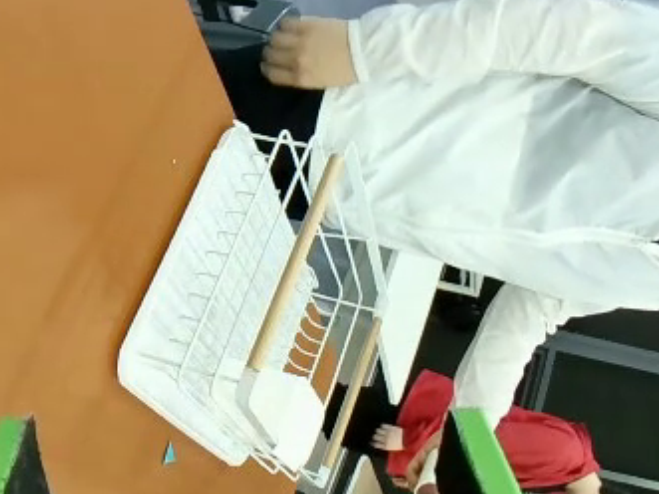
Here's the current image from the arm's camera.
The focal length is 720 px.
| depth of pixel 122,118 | 58.0 cm |
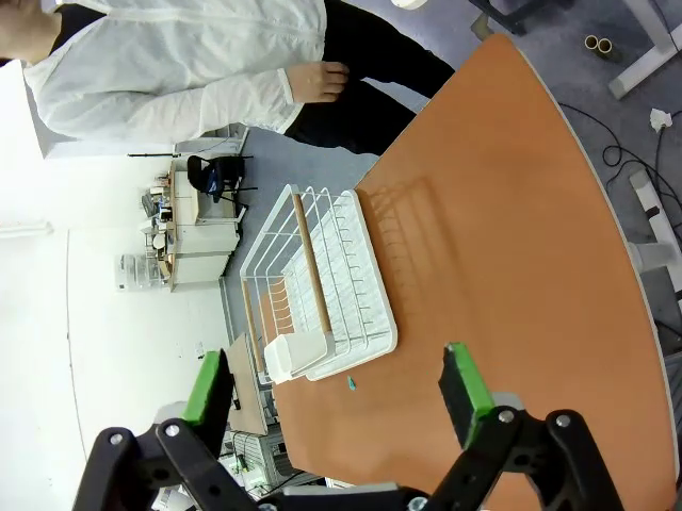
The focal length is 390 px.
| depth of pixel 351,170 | 235.3 cm |
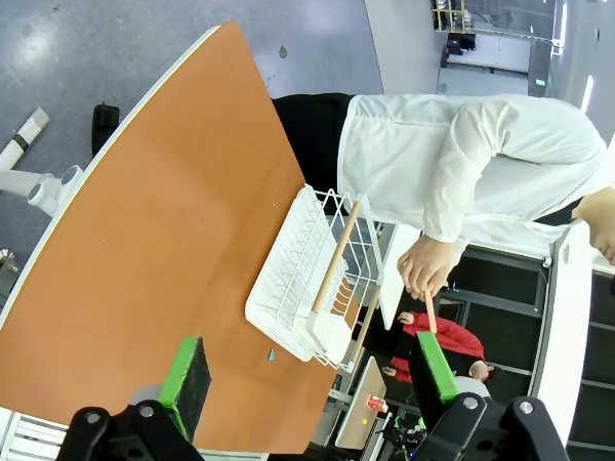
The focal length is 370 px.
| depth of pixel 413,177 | 77.2 cm |
